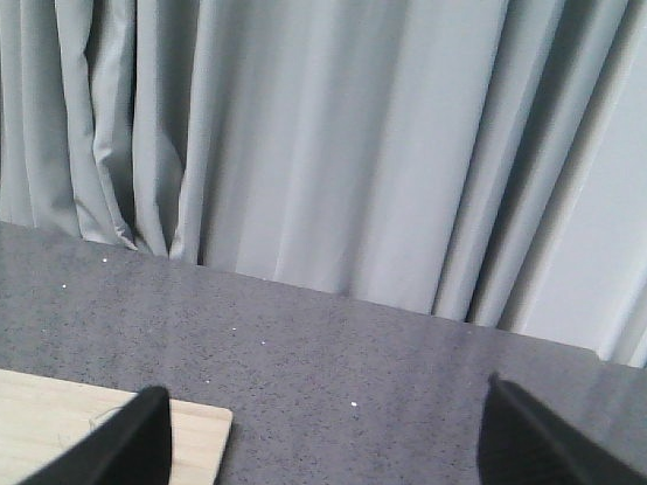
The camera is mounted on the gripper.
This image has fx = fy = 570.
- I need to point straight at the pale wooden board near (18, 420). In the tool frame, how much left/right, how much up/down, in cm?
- 25.1cm to the left and 20.6cm down
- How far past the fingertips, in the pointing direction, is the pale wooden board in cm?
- ~29.6cm
